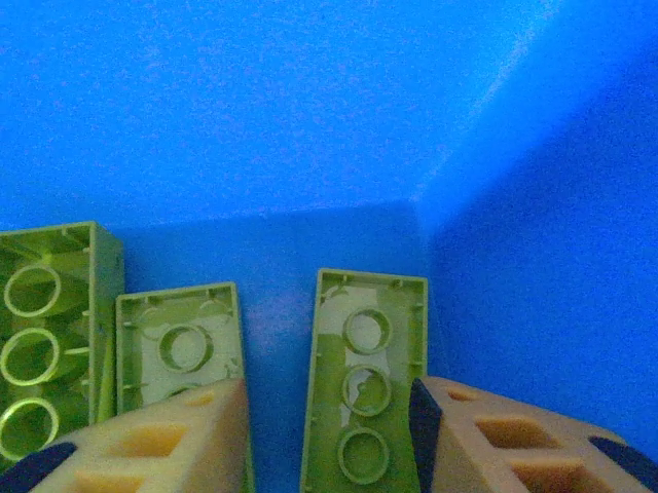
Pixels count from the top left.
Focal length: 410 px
**Question:** how far away is pixel column 316, row 333 from the camera in this shot
**Answer:** About 118 mm.

**Question:** Where along the depth axis is the lime-green brick at column 365, row 390, counting from the camera?
**Answer:** Around 118 mm.

**Question:** How far does the camera sit from pixel column 470, row 297?
**Answer:** Its depth is about 114 mm.

**Question:** Along the viewing direction, how far away is pixel column 321, row 396?
**Answer:** It's about 117 mm away.

**Question:** Compare pixel column 76, row 344 with pixel column 286, row 95: which one is closer to the camera?
**Answer:** Pixel column 286, row 95 is the nearer one.

**Question:** Give me the depth of pixel column 187, row 369.
**Answer:** 112 mm from the camera.

